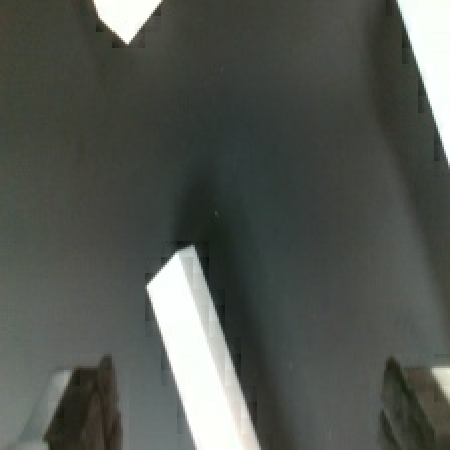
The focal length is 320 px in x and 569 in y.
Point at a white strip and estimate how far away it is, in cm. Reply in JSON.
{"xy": [217, 416], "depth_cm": 15.7}
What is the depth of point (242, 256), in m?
0.189
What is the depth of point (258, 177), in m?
0.187
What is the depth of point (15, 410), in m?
0.218
